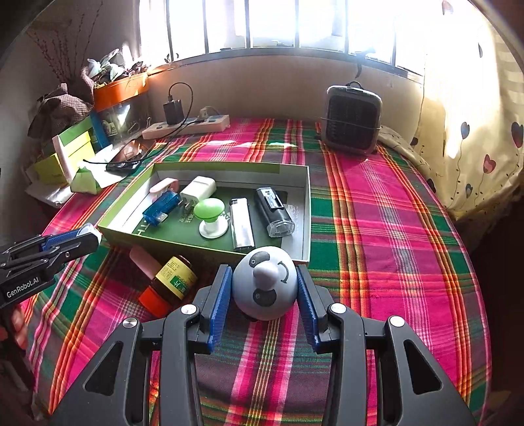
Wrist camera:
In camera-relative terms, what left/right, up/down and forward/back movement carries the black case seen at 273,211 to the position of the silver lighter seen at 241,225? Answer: 34 mm left; 15 mm down; 2 mm forward
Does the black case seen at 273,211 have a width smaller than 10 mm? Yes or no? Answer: no
